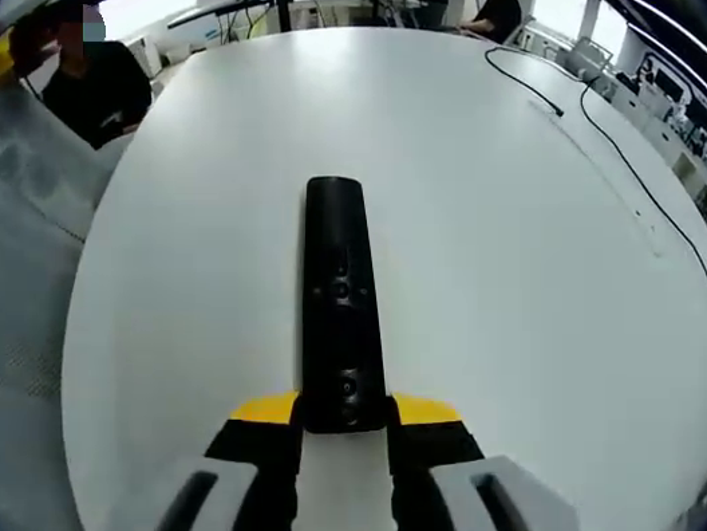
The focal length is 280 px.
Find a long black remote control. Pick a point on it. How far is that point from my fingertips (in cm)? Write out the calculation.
Where the fingertips would meet: at (368, 384), depth ~ 12.8 cm
Long black remote control: at (343, 396), depth ~ 11.0 cm
Ahead = object depth - fingertip depth = 11.0 - 12.8 = -1.8 cm
Right of the fingertips ~ -1.2 cm
Down from the fingertips ~ -0.2 cm
Straight-line distance = sqrt(ahead**2 + right**2 + down**2) = sqrt((-1.8)**2 + (-1.2)**2 + (-0.2)**2) = 2.2 cm
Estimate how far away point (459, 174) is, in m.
0.206
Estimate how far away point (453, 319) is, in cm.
14.6
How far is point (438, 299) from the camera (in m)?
0.152
